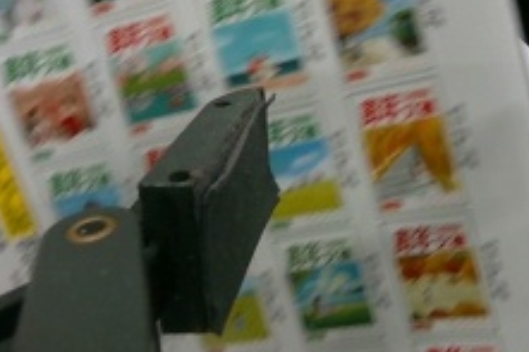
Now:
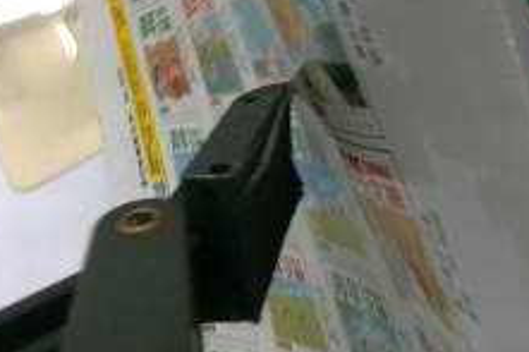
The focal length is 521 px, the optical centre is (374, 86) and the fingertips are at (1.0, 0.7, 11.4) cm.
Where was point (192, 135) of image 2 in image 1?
[92, 172]
